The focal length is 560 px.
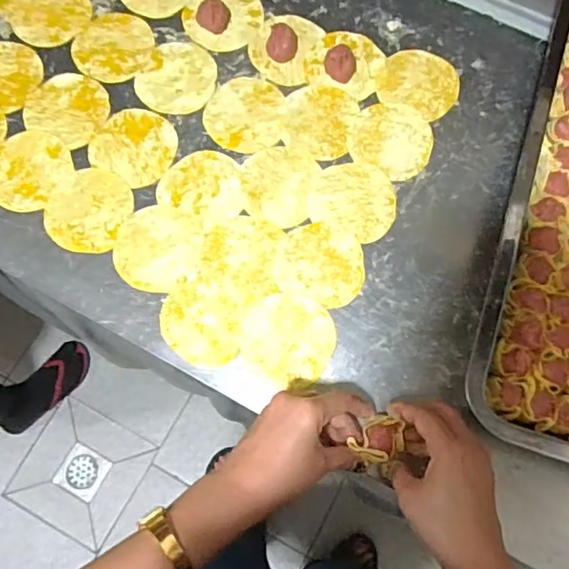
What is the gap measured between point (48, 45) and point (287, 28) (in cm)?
24.9

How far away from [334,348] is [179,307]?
0.14 metres

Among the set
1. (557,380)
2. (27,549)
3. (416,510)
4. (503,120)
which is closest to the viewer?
(416,510)

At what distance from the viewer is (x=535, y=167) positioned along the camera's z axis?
508 millimetres

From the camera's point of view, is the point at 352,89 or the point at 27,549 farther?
the point at 27,549

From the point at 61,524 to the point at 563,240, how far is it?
1135 mm

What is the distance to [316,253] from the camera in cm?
51.8

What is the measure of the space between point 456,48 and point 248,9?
8.80 inches

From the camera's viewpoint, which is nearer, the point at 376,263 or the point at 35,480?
the point at 376,263

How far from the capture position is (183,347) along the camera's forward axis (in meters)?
0.49

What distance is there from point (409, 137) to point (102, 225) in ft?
1.02

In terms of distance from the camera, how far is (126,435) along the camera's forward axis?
1242 millimetres

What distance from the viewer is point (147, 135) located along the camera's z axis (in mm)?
551

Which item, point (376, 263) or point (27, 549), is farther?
point (27, 549)

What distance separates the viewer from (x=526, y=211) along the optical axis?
495 millimetres

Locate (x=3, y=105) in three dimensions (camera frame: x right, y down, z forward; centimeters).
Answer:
(-28.3, -18.1, 56.2)

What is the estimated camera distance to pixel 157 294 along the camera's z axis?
1.688 feet

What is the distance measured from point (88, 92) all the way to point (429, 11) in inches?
14.57

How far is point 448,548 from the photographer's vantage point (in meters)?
0.36

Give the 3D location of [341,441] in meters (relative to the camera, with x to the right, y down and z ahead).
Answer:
(0.047, 0.129, 0.458)

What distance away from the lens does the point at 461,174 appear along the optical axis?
549 millimetres

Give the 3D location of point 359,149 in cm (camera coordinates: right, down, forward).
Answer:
(7.4, -13.3, 55.2)

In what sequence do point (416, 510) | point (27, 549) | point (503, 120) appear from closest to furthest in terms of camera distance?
point (416, 510) < point (503, 120) < point (27, 549)
